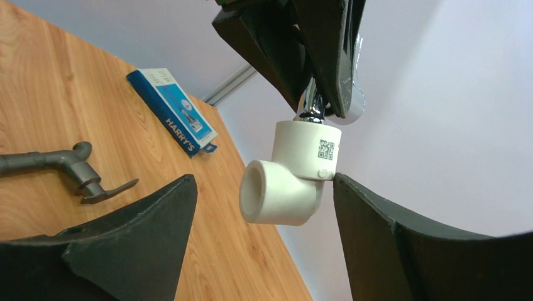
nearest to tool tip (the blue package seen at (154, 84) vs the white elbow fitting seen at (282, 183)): the white elbow fitting
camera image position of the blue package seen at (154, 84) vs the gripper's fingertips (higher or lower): higher
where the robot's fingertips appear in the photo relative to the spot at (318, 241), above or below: above
